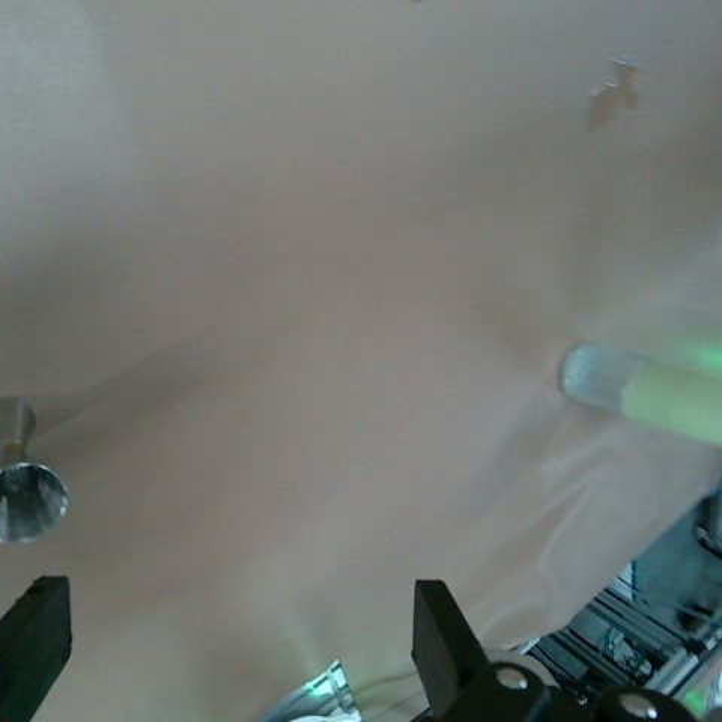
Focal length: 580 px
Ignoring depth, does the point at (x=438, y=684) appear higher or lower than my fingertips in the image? lower
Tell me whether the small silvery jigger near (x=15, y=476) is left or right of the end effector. left
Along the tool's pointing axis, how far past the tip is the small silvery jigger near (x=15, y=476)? approx. 17.9 centimetres
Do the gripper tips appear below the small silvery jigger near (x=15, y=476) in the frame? yes
